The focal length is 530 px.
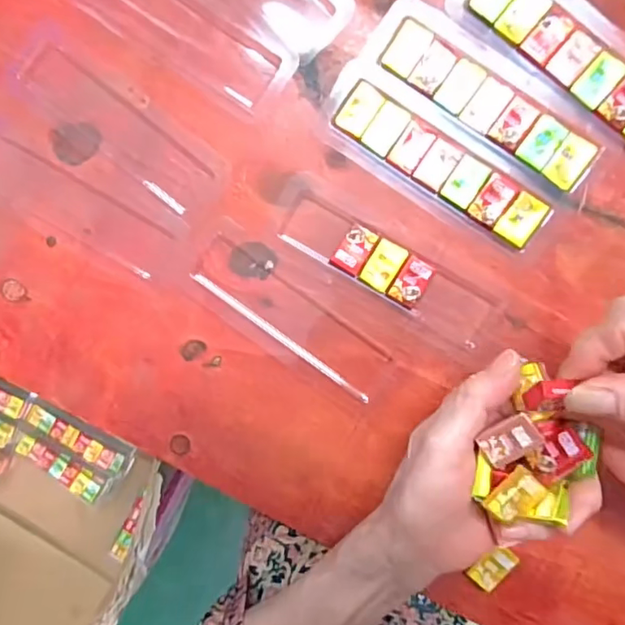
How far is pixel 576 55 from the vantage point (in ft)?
0.918

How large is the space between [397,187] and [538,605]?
9.61 inches

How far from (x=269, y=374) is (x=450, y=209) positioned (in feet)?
0.441

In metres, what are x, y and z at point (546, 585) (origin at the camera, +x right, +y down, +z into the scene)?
(0.129, 0.152, 0.301)

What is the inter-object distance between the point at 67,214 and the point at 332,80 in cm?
16.9

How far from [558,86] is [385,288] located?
13.5 centimetres

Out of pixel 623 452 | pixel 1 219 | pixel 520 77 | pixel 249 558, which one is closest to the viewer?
pixel 623 452

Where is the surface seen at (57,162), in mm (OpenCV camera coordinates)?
(-148, -87, 305)

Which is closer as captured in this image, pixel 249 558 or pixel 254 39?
pixel 254 39

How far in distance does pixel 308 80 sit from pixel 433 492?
220 millimetres

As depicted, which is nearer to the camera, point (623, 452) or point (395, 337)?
point (623, 452)

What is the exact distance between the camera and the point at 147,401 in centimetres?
30.9

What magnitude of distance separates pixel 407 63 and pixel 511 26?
0.179 ft

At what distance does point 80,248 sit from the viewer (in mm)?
308

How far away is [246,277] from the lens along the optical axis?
302 mm

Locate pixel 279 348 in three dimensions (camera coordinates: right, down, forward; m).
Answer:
(-0.019, 0.020, 0.301)

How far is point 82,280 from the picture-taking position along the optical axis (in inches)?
12.18

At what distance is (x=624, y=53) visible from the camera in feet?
0.916

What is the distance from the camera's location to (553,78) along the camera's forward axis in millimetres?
281

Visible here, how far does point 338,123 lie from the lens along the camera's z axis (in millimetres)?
287

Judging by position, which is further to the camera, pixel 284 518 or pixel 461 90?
pixel 284 518

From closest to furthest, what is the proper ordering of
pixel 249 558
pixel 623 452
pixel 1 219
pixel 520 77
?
pixel 623 452 < pixel 520 77 < pixel 1 219 < pixel 249 558

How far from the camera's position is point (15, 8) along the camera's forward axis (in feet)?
0.998
